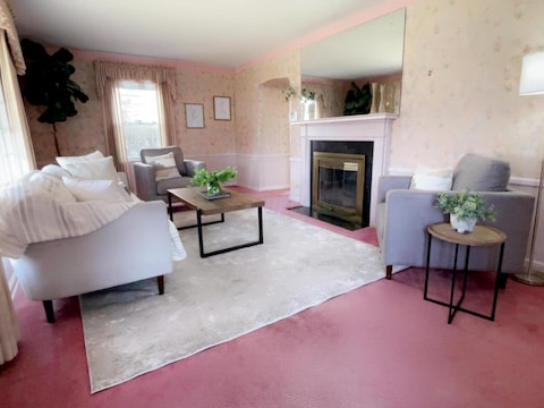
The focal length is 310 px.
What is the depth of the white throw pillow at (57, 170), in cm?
265.4
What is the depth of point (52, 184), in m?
1.85
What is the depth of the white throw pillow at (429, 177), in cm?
260.2
